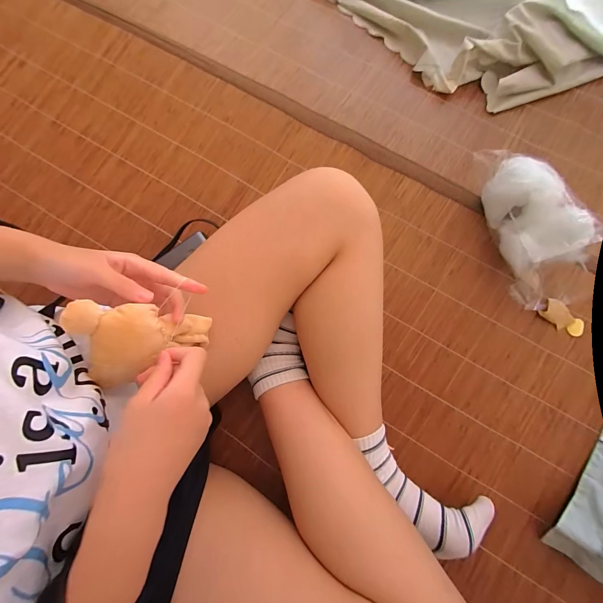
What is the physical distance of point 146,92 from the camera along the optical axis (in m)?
0.53

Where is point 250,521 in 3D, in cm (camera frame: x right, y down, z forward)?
(-5.8, 25.0, 33.7)

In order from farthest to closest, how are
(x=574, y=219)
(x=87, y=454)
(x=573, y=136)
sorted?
(x=573, y=136)
(x=574, y=219)
(x=87, y=454)

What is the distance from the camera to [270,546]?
1.049 feet

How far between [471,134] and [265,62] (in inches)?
15.09

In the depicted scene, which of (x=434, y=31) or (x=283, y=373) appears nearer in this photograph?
(x=283, y=373)

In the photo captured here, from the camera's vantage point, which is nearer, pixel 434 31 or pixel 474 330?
pixel 474 330

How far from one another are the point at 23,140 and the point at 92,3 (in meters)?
0.29

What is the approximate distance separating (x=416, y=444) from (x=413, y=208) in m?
0.37

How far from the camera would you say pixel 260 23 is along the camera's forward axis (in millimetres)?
555

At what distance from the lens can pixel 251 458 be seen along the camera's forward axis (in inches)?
17.57

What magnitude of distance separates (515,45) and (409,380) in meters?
0.56

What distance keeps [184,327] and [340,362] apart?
0.644ft

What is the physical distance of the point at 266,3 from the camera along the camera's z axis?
0.56 metres

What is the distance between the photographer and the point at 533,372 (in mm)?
437

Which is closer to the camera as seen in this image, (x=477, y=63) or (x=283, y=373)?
(x=283, y=373)

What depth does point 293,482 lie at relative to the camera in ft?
1.17

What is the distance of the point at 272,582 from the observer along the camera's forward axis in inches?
11.66

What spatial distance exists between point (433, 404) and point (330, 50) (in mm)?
637

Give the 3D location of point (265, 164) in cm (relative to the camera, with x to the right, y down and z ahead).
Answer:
(-6.2, -23.3, 50.5)

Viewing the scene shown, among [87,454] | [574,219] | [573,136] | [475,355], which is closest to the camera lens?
[87,454]

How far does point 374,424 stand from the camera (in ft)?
1.30

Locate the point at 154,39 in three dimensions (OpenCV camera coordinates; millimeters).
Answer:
(-267, -477, 540)
